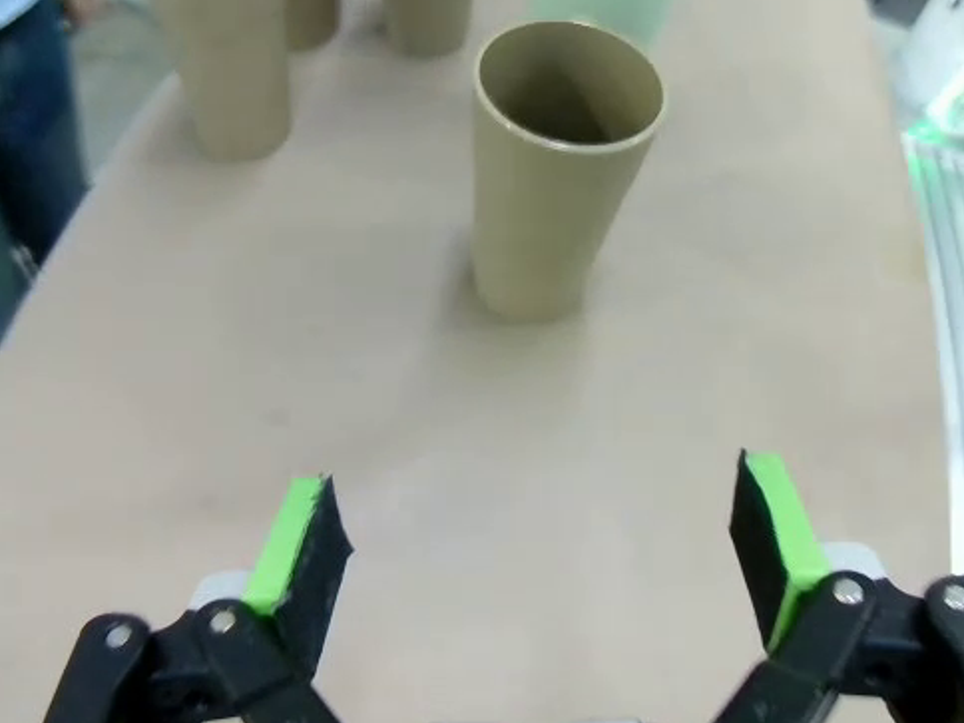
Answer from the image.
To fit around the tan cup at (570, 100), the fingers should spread 74 millimeters.
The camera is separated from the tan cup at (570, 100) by 366 millimeters.
